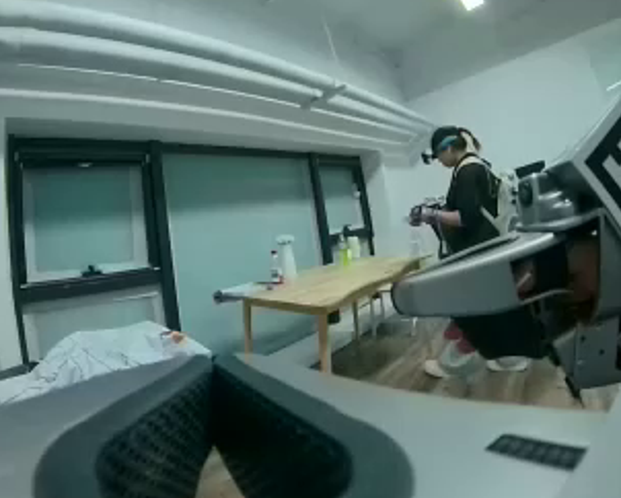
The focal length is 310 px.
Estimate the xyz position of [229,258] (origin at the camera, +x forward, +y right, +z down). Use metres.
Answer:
(2.249, -0.588, 0.078)

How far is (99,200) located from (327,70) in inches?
97.29

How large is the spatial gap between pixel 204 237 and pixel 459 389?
1874 mm

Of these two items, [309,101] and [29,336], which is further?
[309,101]

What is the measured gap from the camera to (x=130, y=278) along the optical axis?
1.638 metres

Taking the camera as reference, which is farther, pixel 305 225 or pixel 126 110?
pixel 305 225

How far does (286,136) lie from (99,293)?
1.800m

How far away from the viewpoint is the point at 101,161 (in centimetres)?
148.7

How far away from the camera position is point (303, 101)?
2184mm

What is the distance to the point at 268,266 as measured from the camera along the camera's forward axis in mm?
2548

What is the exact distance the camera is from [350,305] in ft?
10.581

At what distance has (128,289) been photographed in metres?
1.663

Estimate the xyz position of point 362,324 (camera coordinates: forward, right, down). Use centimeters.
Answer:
(295.3, 48.4, 68.0)

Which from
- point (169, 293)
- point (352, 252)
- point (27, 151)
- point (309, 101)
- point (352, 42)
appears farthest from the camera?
point (352, 42)

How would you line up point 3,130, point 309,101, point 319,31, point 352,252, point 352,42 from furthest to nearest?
point 352,42
point 319,31
point 352,252
point 309,101
point 3,130

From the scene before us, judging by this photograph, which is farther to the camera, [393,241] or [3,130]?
[393,241]

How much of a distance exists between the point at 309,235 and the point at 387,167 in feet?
4.713

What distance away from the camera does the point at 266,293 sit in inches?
67.19

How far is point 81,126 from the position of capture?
122.9cm

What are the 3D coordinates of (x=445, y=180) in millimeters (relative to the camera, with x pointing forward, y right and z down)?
(4100, 1788, -842)

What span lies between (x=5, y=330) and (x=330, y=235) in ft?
8.822

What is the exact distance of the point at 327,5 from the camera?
2.690 m

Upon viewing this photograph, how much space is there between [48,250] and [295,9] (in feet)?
10.043
